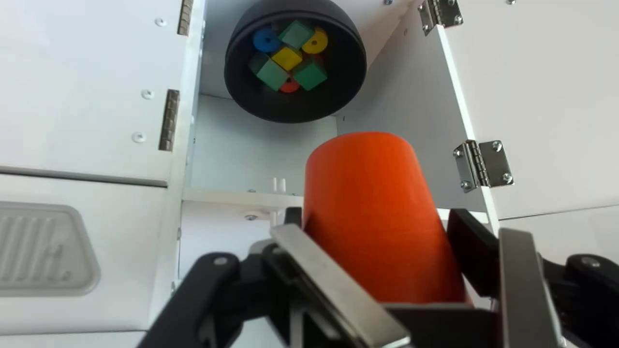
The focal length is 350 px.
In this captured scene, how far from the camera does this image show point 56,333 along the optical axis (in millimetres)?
178

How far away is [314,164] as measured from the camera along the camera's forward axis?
0.163 meters

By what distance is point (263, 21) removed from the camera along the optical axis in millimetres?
353

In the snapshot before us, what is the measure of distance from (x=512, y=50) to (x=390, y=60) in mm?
151

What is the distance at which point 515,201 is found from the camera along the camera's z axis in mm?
294

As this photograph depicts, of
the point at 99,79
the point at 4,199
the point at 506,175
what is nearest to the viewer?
the point at 4,199

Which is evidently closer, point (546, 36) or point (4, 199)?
point (4, 199)

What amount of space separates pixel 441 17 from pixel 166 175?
0.338 metres

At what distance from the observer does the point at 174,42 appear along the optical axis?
24.8 centimetres

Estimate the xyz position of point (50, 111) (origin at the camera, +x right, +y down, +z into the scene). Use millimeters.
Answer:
(-151, -37, 205)

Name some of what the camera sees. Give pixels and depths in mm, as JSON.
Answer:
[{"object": "cup", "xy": [367, 193], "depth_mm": 141}]

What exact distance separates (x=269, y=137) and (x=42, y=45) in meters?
0.365

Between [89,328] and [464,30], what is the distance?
0.411m

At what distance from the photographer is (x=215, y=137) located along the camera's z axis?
21.13 inches

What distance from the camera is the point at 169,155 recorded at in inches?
8.61

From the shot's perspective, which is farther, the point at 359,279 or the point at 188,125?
the point at 188,125

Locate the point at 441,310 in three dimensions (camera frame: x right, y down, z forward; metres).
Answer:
(0.034, 0.035, 0.092)

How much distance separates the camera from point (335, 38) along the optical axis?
42.6cm
